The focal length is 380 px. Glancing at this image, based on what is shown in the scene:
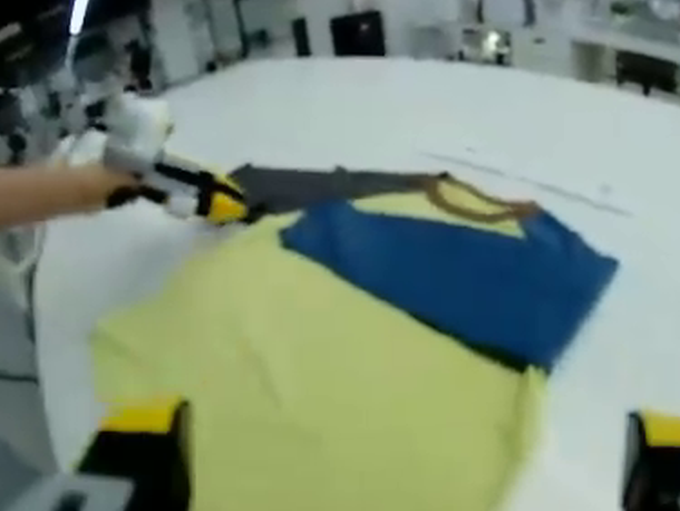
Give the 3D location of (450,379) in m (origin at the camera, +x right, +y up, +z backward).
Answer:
(0.071, -0.084, -0.237)

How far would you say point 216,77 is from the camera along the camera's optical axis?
5.205ft

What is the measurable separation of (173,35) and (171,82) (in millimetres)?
748

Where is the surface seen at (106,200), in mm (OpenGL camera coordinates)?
(-262, 55, -361)

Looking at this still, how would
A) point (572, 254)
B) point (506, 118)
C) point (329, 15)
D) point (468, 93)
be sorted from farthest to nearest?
point (329, 15) > point (468, 93) > point (506, 118) > point (572, 254)

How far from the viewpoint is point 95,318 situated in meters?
0.356

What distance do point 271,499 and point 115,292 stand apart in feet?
1.007

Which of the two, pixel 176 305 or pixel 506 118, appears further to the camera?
pixel 506 118

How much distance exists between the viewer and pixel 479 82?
812mm

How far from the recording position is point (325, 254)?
0.367 metres

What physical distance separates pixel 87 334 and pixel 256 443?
0.244 metres

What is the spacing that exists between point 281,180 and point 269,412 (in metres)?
0.347

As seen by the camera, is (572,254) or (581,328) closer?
(581,328)

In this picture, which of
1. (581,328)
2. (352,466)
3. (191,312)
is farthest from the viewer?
(191,312)

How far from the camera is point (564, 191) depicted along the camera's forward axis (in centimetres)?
38.6

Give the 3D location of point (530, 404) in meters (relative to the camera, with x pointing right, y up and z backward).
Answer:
(0.113, -0.095, -0.201)

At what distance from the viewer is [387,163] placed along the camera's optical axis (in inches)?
20.12

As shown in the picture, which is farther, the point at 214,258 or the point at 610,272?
the point at 214,258

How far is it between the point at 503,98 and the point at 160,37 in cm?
575.1

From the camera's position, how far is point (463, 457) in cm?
19.1

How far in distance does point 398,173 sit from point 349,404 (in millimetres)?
328

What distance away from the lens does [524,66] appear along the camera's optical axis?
6.448ft

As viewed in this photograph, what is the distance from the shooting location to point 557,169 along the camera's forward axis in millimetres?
428
